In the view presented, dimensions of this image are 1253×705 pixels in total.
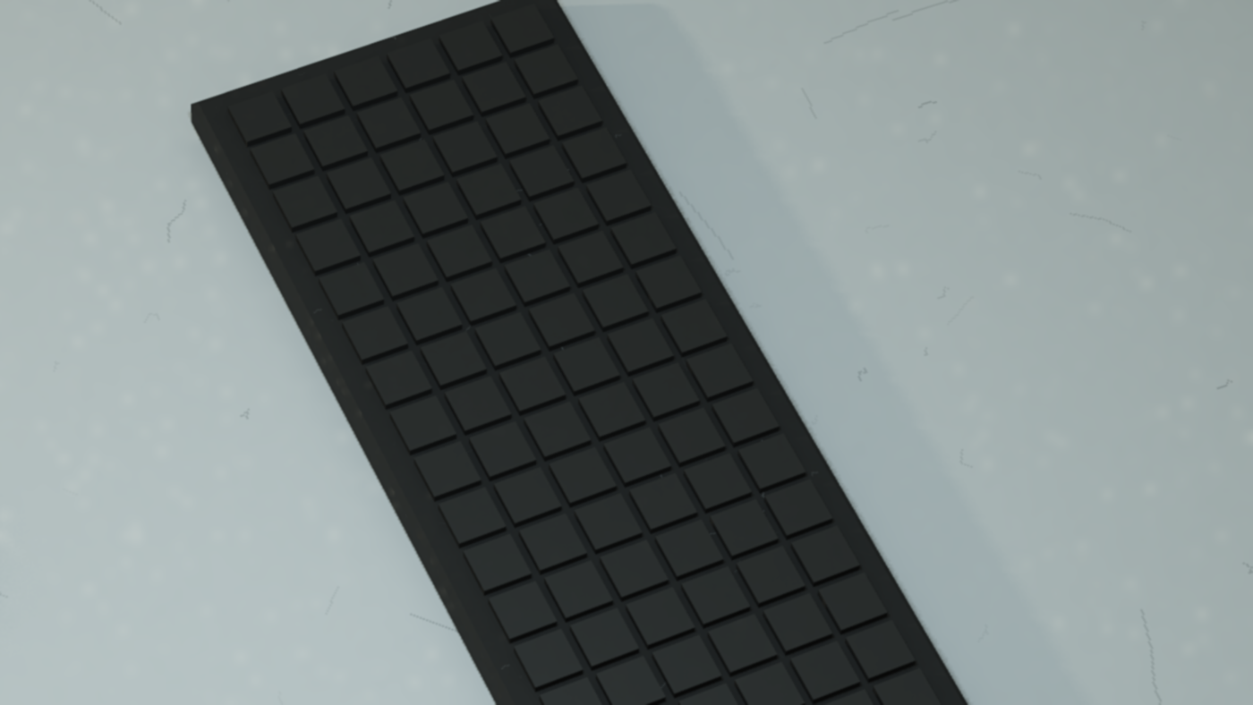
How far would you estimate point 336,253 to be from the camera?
1.63 meters

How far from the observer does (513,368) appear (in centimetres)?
161.0

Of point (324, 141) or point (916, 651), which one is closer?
point (916, 651)

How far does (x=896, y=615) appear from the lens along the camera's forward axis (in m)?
1.57

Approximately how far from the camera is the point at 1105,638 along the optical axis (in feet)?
5.19

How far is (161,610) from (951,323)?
0.909 ft

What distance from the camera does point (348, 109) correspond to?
167.0 centimetres

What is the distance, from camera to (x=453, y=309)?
162.2cm

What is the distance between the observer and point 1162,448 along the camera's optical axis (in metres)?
1.62

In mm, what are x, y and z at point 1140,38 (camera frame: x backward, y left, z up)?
(-1720, -175, 107)

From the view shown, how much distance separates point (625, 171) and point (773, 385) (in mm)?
95

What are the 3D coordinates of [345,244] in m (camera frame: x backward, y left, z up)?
(-1.635, 0.091, 0.035)

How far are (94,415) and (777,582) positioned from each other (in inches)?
8.94

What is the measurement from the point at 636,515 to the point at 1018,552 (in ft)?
0.40

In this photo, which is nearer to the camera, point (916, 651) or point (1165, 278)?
point (916, 651)

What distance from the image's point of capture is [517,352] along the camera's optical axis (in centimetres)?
161.3

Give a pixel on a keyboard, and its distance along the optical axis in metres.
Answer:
[558,379], 1.611 metres
